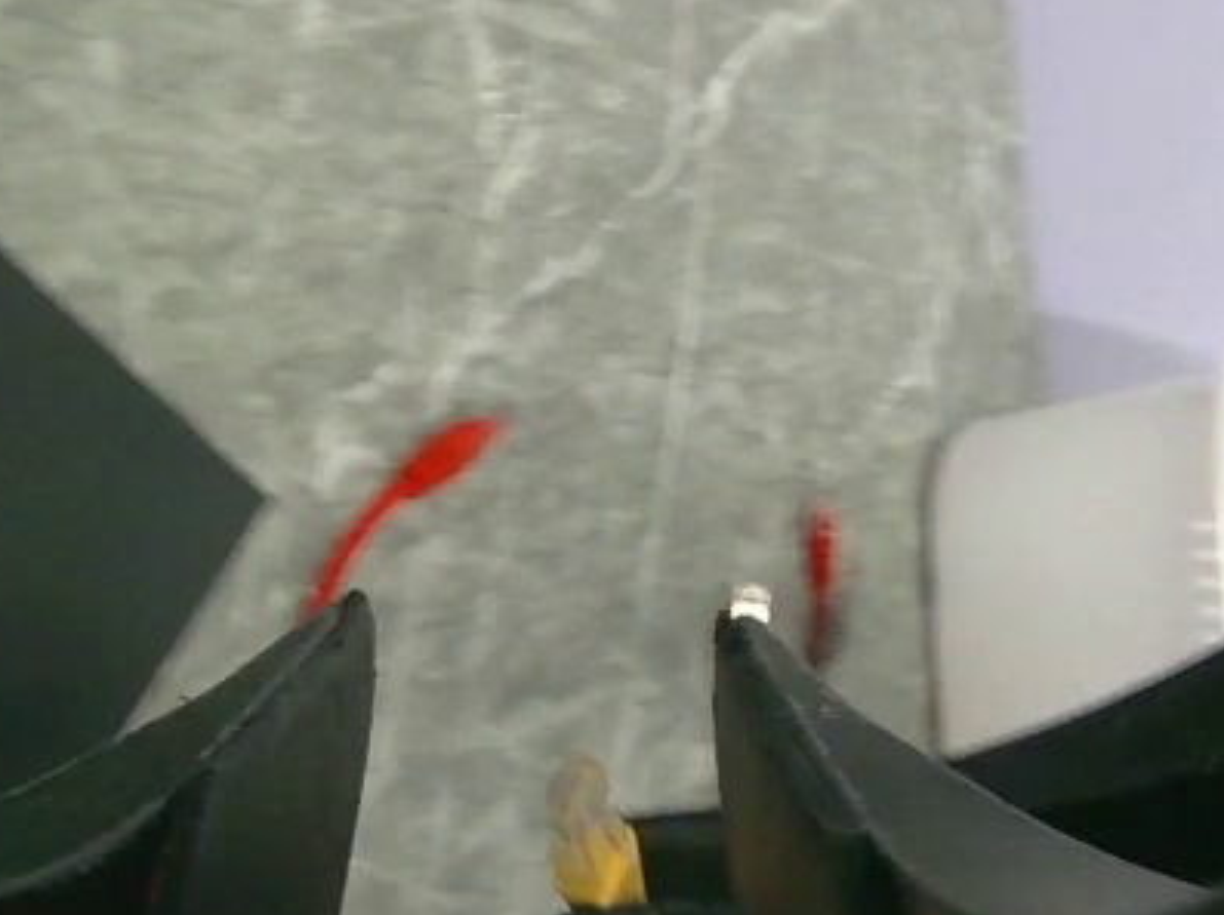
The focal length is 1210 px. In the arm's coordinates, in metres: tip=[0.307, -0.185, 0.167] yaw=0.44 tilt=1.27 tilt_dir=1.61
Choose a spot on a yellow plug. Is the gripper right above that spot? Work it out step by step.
Yellow plug: at (599, 867)
Where the gripper would land: (28, 662)
Gap right in the picture ≈ 0.050 m
Gap up in the picture ≈ -0.033 m
Picture right, in the arm's axes = (cos(yaw), sin(yaw)) = (cos(0.44), sin(0.44)) = (0.905, 0.426)
Picture up, in the arm's axes = (-sin(yaw), cos(yaw)) = (-0.426, 0.905)
Move = gap right · picture right + gap up · picture up = 0.050 · (0.905, 0.426) + (-0.033) · (-0.426, 0.905) = (0.059, -0.009) m
Target = tip + move = (0.307, -0.185) + (0.059, -0.009) = (0.366, -0.194) m
Distance to move = √(0.059² + (-0.009)²) = 0.060 m
Lined up (within 0.02 m)? 0.060 ≥ 0.02, so no
